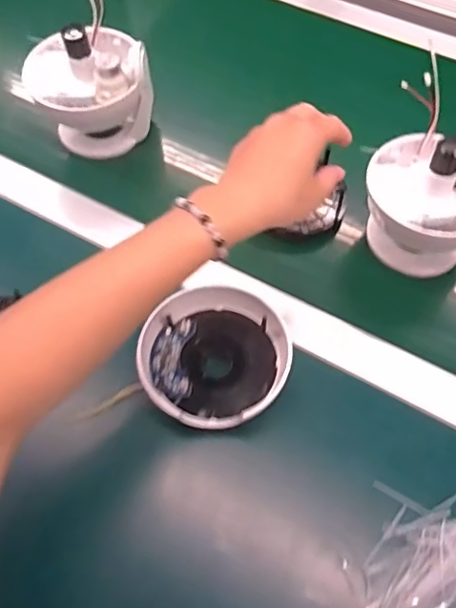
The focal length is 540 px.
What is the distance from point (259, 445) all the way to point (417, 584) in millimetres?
147

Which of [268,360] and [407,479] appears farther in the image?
[268,360]

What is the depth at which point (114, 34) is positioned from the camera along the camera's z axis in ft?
1.870

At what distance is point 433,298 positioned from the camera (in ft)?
1.832

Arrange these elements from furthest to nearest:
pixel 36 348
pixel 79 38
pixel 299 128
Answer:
pixel 79 38 → pixel 299 128 → pixel 36 348

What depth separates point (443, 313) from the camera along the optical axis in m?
0.559

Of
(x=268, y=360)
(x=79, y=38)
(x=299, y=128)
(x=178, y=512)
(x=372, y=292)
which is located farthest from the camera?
(x=372, y=292)

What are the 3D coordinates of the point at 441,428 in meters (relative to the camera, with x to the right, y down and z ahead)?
(0.167, 0.097, 0.410)

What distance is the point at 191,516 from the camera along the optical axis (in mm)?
391

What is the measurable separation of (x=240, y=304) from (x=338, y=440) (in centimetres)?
13.2

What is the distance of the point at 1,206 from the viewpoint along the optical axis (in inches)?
21.41

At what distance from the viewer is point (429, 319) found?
567 mm

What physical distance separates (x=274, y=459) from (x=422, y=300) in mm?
261

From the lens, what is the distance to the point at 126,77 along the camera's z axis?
1.722ft

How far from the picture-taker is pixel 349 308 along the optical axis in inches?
23.22

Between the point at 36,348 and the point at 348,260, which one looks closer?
the point at 36,348

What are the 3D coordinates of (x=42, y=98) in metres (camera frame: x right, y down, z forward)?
(-0.179, -0.198, 0.535)

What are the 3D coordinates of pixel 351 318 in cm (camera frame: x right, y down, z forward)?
(13.8, 1.6, 59.3)

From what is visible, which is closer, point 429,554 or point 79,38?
point 429,554

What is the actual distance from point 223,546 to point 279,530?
0.140 ft

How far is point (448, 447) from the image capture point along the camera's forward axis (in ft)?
1.329

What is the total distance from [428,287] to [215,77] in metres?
0.519

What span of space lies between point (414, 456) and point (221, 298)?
19.5 cm
